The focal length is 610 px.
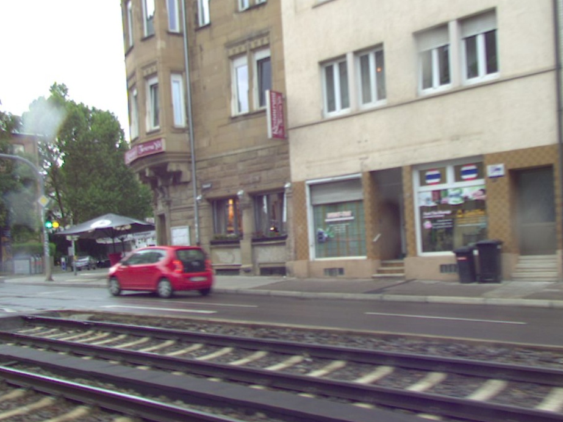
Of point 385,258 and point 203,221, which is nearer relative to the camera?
point 385,258

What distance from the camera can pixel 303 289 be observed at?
17319 millimetres

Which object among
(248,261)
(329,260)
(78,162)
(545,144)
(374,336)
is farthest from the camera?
(78,162)

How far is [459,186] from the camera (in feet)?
54.3

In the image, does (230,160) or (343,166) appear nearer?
(343,166)

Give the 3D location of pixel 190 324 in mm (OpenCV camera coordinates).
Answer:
(-1584, 1921, 10455)

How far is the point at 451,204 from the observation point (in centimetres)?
1670

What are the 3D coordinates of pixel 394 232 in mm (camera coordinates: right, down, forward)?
(3600, 666, 19477)

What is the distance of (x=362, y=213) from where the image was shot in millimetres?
18689

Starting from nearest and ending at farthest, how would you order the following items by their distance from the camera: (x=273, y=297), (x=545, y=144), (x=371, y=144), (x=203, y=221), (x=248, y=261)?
(x=545, y=144) → (x=273, y=297) → (x=371, y=144) → (x=248, y=261) → (x=203, y=221)

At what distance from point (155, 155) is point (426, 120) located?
10.6m

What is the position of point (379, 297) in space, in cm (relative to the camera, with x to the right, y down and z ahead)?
(236, 204, 1467)

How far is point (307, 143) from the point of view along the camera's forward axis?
64.4ft

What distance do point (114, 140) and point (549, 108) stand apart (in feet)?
231

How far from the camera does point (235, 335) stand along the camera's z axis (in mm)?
9605

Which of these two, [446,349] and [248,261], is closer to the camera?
[446,349]

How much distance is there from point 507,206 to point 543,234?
1.14 m

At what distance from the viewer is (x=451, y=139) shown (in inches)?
649

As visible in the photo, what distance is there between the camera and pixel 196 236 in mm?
22993

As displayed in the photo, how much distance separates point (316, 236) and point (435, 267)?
14.5 feet

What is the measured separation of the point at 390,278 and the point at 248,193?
625 centimetres

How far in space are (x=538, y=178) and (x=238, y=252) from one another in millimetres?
10386

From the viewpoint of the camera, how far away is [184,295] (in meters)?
16.0
